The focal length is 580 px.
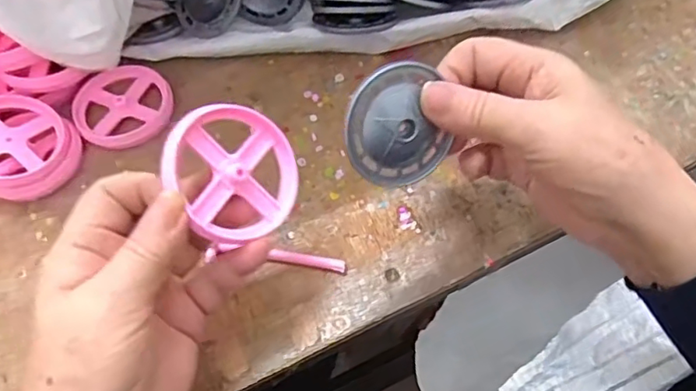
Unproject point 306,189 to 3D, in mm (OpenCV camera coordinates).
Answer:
(-25, -3, 362)

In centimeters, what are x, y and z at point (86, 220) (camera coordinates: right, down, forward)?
(-11.3, 1.1, 25.9)

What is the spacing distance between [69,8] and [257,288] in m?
0.193

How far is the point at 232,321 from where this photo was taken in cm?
32.3

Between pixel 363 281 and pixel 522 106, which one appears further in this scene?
pixel 363 281

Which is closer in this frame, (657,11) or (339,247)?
(339,247)

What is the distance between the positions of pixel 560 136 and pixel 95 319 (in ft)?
0.656

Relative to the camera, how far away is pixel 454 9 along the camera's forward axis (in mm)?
413

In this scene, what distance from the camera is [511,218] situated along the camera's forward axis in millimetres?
338

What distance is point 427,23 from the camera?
398 mm

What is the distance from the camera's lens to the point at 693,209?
233 mm

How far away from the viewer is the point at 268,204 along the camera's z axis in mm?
286

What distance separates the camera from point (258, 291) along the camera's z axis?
334mm

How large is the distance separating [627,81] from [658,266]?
18.5 cm

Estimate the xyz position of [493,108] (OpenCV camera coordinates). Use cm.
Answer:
(6.5, -3.8, 25.3)

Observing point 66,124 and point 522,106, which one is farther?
point 66,124

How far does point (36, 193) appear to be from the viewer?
372 mm

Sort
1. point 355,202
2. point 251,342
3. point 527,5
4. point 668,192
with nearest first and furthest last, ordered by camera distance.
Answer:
point 668,192, point 251,342, point 355,202, point 527,5

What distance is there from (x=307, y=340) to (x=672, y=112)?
10.86 inches

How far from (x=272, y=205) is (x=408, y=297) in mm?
94

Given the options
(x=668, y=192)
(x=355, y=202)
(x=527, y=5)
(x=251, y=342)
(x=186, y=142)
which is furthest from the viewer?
(x=527, y=5)

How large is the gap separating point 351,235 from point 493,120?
0.413ft

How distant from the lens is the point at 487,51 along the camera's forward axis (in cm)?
27.4
